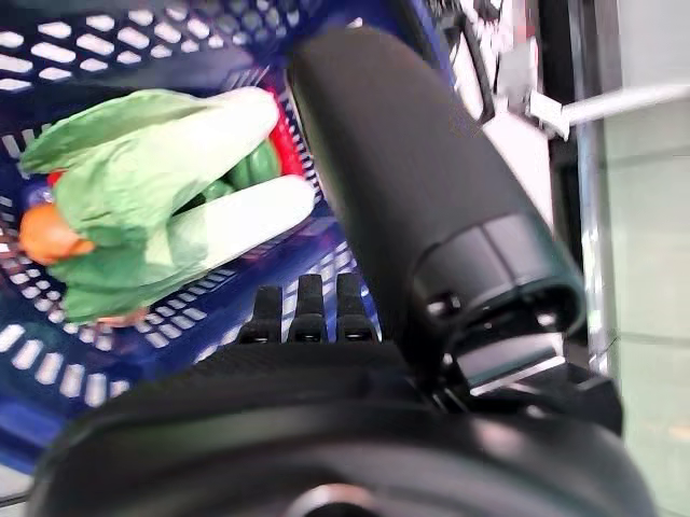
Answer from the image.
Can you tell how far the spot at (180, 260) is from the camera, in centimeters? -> Around 33.4 centimeters
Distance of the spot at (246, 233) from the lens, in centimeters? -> Around 36.9 centimeters
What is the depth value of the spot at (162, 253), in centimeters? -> Around 32.5 centimeters
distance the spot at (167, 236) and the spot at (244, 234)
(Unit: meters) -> Around 0.076 meters
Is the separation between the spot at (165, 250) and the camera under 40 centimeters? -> Yes
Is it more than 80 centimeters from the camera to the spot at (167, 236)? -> No
